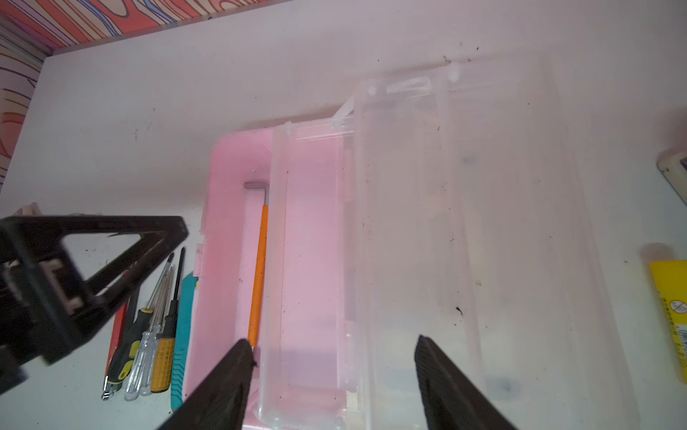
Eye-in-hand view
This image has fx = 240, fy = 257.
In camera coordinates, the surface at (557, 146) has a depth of 26.2 cm.
